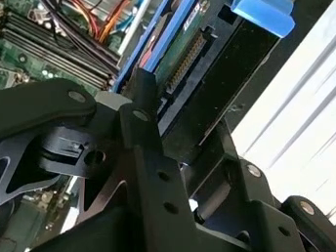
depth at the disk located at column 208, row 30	12.6cm.
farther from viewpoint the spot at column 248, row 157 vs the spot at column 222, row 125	The spot at column 248, row 157.
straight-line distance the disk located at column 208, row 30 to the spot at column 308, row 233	6.8cm.
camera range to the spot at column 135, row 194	8.3cm.
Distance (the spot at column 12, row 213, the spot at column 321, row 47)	40.7cm.
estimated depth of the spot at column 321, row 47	43.5cm.
